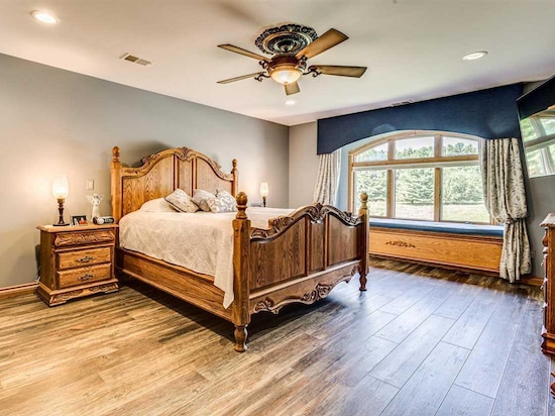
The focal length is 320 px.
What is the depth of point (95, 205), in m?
3.699
